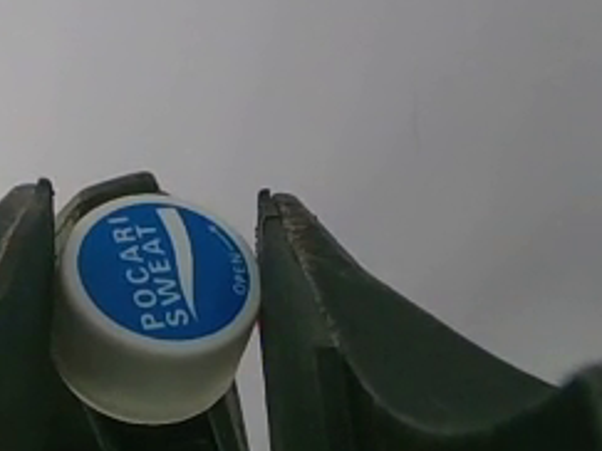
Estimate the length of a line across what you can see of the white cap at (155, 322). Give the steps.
Actual size ~ 3.2 cm
Edge pixels: (150, 425), (163, 197)
Apparent size = sqrt((163 - 150)**2 + (425 - 197)**2) = 228 px
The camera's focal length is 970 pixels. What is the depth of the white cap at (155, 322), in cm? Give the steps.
Depth = focal length * actual size / apparent size = 970 * 3.2 / 228 = 13.6 cm
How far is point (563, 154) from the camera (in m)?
0.71
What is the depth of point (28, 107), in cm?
73.1
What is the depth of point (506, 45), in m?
0.70
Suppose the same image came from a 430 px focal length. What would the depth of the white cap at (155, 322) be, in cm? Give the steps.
Depth = focal length * actual size / apparent size = 430 * 3.2 / 228 = 6.0 cm
